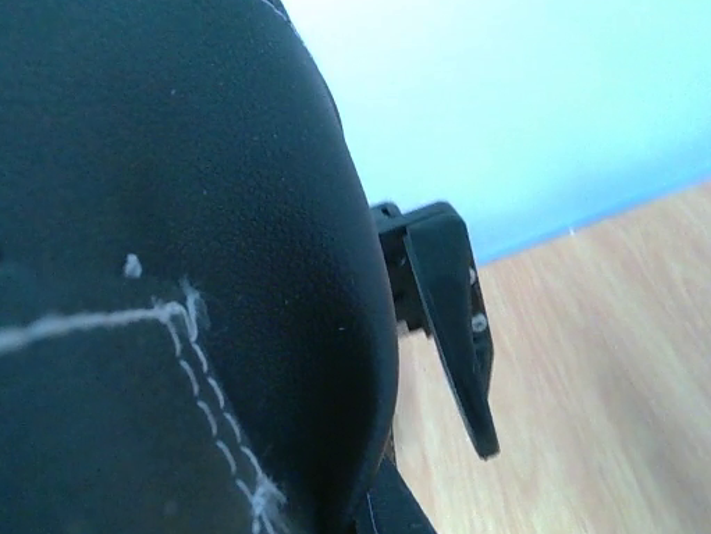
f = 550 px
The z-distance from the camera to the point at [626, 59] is 64.1 centimeters.
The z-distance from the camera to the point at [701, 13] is 61.6 centimeters.
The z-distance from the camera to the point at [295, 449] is 7.1 centimeters.
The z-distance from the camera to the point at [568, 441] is 46.2 centimeters.
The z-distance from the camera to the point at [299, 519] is 6.8 centimeters.
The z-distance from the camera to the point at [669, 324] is 51.1 centimeters.
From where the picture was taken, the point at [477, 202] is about 73.9 centimeters away.
